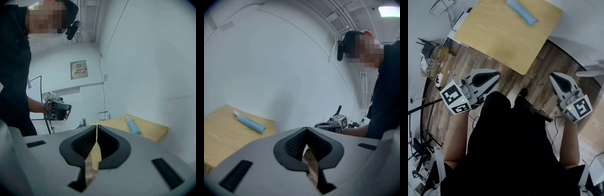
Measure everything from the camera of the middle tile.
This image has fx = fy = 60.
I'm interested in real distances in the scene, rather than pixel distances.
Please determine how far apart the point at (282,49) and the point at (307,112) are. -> They're about 992 millimetres apart.
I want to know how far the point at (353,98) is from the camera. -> Looks like 2276 millimetres.
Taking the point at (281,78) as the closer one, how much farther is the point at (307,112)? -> Around 277 millimetres, I think.
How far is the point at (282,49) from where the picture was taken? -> 601 millimetres, roughly.
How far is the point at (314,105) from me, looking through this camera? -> About 1010 millimetres.
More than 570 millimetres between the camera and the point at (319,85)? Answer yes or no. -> yes
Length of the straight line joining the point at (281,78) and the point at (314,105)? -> Best guess: 675 millimetres.
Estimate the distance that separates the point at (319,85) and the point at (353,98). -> It's about 2634 millimetres.
